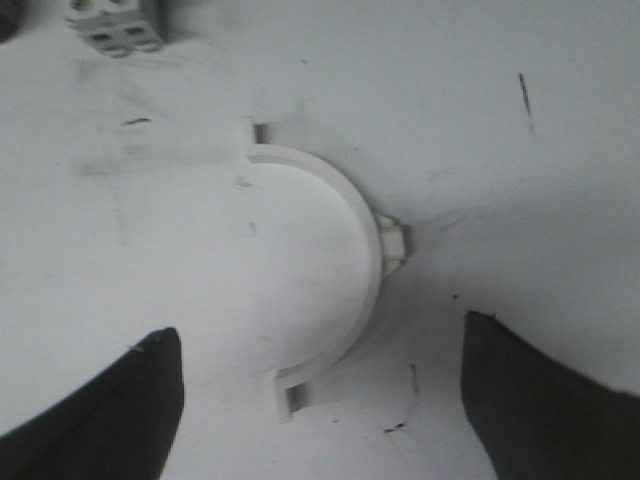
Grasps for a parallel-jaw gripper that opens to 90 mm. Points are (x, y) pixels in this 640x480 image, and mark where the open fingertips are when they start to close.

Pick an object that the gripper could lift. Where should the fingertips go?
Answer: [[268, 351], [325, 402]]

